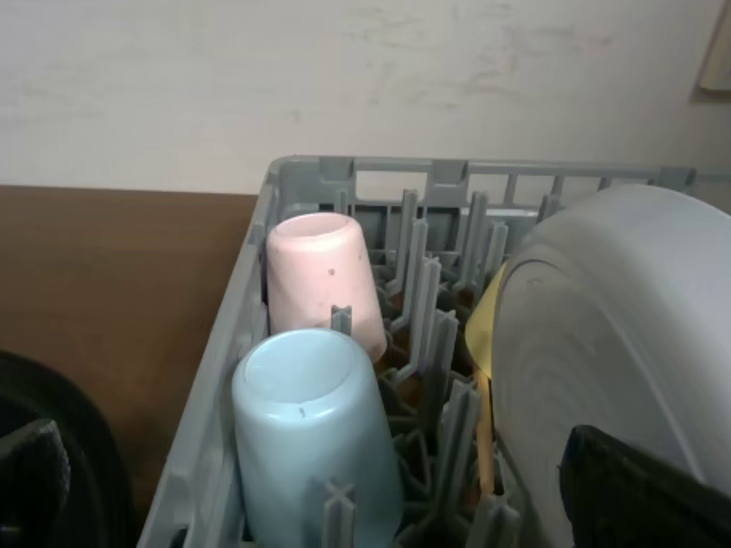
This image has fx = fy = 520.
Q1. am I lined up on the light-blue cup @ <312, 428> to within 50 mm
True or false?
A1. false

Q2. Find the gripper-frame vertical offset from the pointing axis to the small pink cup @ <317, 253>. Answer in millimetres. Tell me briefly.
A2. It's 47 mm down.

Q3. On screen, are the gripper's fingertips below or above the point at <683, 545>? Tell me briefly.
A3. In the image, the gripper's fingertips are above the point at <683, 545>.

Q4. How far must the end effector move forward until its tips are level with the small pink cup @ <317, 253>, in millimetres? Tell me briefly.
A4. Still 194 mm.

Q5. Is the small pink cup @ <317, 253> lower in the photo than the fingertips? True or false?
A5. False.

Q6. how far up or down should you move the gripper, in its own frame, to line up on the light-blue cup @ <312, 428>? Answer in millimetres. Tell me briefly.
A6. Go 62 mm down.

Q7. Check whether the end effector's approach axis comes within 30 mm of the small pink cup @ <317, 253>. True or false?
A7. false

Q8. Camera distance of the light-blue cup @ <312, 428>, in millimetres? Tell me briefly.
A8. Its depth is about 187 mm.

